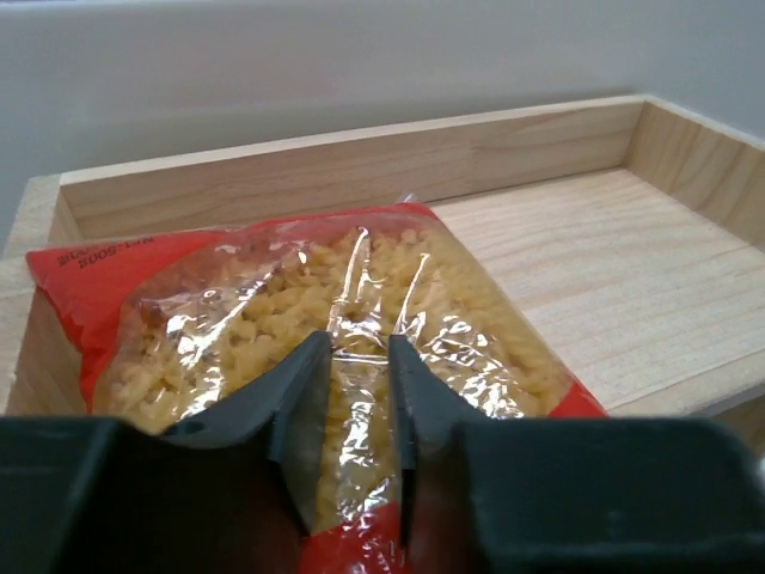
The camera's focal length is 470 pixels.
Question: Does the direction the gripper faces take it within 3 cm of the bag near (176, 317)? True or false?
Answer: false

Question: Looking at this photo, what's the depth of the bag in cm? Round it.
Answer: 15 cm

